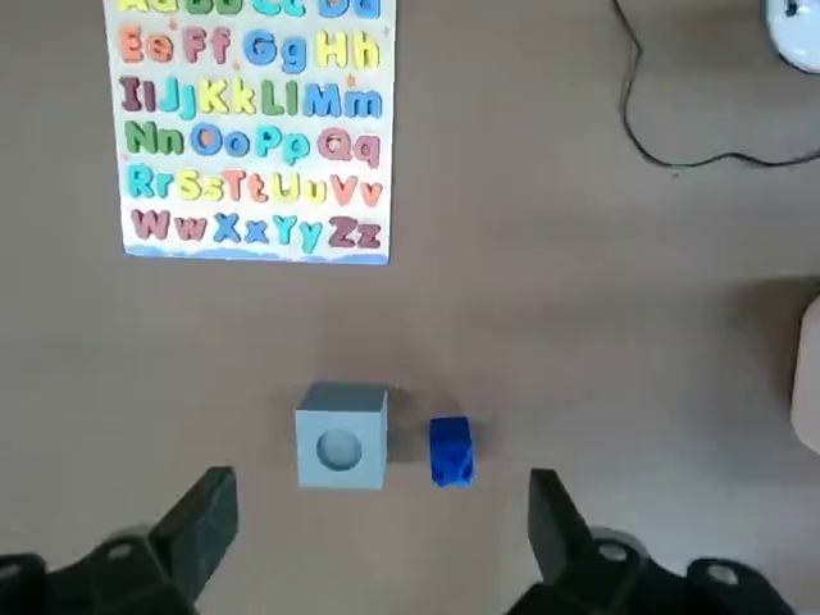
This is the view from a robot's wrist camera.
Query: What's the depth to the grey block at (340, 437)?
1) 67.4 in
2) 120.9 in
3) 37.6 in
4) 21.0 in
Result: 4
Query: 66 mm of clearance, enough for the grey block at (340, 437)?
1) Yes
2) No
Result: 2
